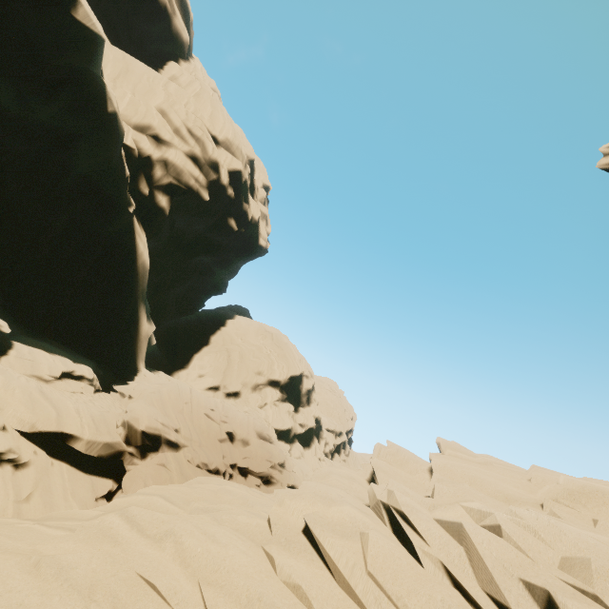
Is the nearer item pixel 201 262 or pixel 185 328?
pixel 185 328

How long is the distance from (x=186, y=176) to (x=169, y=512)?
84.3 feet

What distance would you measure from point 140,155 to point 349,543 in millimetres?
25583

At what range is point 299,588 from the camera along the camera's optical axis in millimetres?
3553

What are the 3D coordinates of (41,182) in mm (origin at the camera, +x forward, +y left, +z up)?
(15641, 13514, 6281)

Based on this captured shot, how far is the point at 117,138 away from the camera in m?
16.7

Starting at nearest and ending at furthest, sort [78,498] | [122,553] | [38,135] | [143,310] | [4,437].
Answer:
[122,553] → [4,437] → [78,498] → [38,135] → [143,310]

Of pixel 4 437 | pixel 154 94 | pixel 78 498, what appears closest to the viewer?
pixel 4 437

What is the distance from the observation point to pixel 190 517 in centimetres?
457

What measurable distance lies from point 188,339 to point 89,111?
819 inches

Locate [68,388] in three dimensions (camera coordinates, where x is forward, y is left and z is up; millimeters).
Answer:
(13734, 10666, -3798)

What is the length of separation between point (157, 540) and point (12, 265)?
1765 centimetres

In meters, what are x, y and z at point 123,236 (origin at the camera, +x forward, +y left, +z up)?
(20.22, 12.04, 4.52)

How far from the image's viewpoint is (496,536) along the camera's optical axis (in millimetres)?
3602

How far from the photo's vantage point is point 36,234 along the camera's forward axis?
16.2 m

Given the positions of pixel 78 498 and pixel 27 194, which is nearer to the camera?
pixel 78 498

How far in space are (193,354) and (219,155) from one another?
20.3 meters

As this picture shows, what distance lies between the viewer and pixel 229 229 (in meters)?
34.5

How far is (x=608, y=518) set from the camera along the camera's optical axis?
15.7 ft

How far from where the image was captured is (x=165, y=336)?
95.6 feet

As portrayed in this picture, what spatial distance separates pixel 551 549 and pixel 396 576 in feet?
5.88

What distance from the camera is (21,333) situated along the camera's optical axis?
48.0 ft

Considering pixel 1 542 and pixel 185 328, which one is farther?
pixel 185 328
